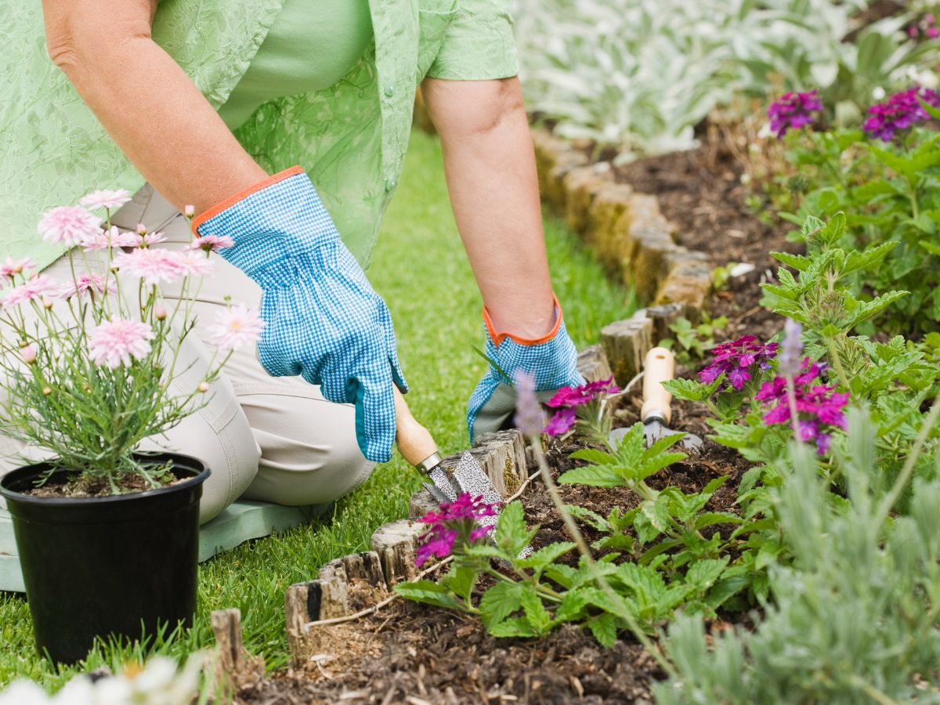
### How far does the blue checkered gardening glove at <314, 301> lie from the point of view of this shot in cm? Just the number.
116

